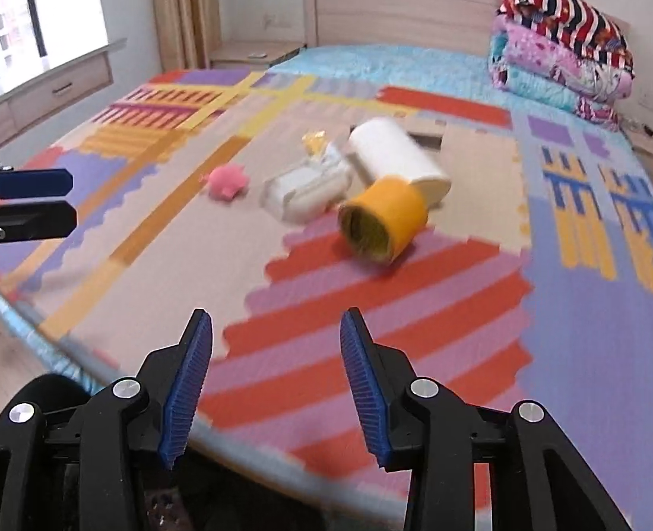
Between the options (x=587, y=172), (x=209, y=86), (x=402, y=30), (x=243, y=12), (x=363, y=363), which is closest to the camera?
(x=363, y=363)

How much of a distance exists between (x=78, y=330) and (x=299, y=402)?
156 millimetres

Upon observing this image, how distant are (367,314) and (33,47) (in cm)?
245.8

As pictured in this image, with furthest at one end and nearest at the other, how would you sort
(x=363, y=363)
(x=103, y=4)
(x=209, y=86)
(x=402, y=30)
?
(x=402, y=30)
(x=103, y=4)
(x=209, y=86)
(x=363, y=363)

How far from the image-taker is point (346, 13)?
1.656 metres

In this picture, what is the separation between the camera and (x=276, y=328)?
0.705ft

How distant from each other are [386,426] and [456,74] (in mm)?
1634

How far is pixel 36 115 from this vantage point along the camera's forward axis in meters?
1.078

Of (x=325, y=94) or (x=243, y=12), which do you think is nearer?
(x=325, y=94)

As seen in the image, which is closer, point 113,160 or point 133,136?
point 113,160

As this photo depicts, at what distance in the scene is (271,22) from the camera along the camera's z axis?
185.8 centimetres

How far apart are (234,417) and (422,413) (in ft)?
0.422

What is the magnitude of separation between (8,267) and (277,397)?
0.893ft

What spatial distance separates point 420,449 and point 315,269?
0.600ft

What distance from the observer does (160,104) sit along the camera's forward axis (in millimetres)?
453

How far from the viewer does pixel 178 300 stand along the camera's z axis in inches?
8.90

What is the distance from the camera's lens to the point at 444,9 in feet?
4.779

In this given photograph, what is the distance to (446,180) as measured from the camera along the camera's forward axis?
270 mm

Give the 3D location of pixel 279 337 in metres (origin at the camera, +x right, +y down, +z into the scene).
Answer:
(-0.027, 0.042, 0.211)

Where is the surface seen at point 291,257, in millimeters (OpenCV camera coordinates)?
(-24, -6, 254)

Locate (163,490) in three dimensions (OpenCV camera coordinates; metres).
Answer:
(-0.162, 0.245, 0.306)

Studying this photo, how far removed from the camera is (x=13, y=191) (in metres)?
0.163

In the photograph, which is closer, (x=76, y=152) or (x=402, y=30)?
(x=76, y=152)
